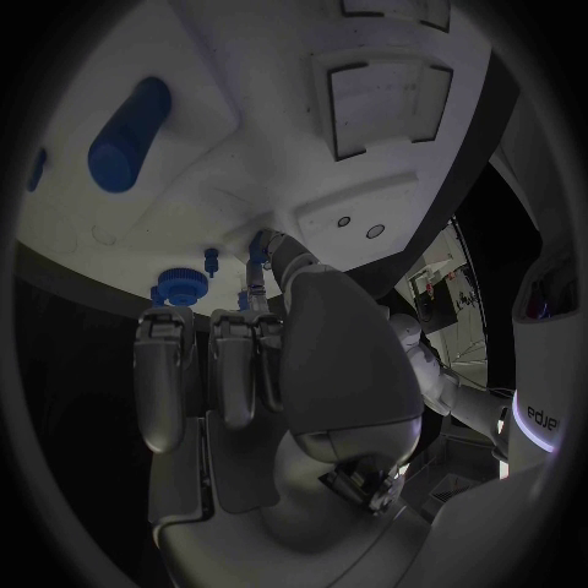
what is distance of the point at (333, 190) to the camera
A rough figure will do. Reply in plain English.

Approximately 5 inches.

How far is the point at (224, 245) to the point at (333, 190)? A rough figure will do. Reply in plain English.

It's about 4 inches.

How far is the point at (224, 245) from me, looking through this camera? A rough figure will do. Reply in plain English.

Depth: 6 inches.

